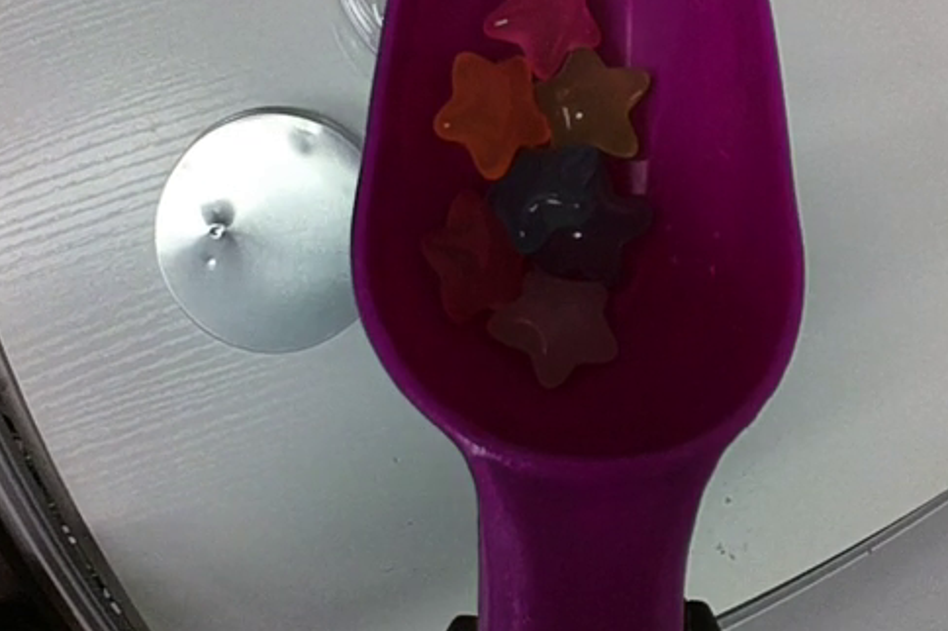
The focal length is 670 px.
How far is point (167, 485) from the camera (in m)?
0.23
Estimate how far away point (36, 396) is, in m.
0.20
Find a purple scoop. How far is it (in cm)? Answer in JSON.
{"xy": [592, 469], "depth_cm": 6.4}
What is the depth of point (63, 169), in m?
0.19
